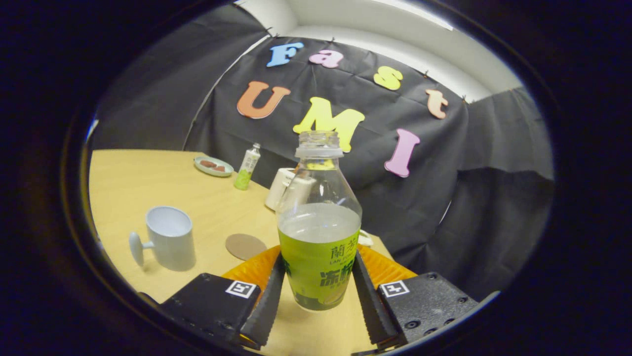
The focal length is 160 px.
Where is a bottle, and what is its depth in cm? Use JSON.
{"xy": [319, 210], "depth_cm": 9.6}
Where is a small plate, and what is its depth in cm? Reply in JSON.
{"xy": [218, 173], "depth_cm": 63.6}
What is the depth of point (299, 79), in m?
0.813
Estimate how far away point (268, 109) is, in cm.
82.6
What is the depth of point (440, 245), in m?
0.588
